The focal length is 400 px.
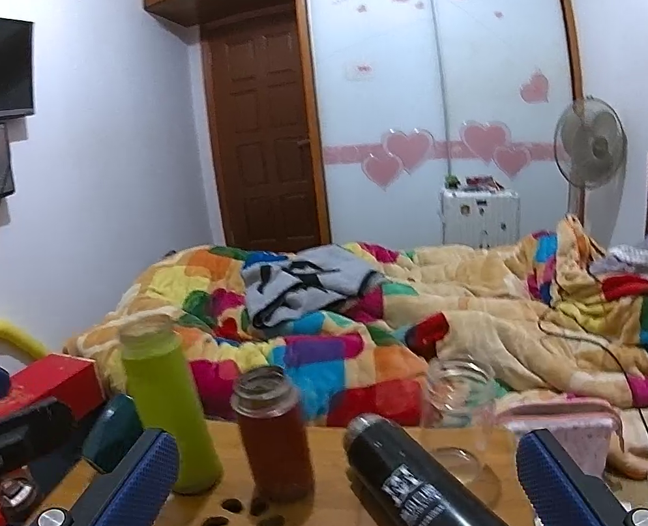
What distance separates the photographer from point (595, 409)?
461 mm

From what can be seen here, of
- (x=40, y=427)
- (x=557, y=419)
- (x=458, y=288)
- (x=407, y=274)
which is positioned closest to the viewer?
(x=40, y=427)

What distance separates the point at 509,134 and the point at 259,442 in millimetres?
2235

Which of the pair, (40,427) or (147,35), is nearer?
(40,427)

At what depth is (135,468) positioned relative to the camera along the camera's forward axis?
0.085m

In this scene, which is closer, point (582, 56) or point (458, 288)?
point (458, 288)

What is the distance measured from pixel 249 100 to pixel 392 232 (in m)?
1.518

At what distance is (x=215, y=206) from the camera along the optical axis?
311.3 centimetres

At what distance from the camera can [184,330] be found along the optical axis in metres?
0.776

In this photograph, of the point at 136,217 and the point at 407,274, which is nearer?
the point at 407,274

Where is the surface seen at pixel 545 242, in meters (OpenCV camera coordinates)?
(0.597, -0.072, 0.978)

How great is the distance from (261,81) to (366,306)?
2.462 metres

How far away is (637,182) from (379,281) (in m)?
1.453

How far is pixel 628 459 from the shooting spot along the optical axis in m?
0.457

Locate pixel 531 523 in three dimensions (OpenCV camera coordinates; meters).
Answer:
(0.186, 0.227, 0.269)

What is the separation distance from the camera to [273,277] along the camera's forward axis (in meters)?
1.010

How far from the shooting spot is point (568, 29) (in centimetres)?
175.2

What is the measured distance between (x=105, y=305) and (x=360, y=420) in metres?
1.867

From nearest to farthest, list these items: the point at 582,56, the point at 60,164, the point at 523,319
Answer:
the point at 523,319 < the point at 60,164 < the point at 582,56

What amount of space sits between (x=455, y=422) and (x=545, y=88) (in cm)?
228.6

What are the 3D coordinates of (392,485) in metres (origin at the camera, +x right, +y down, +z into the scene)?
(0.055, 0.179, 0.288)

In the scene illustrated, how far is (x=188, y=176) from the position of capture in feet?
9.244

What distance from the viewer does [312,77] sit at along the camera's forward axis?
7.021 feet
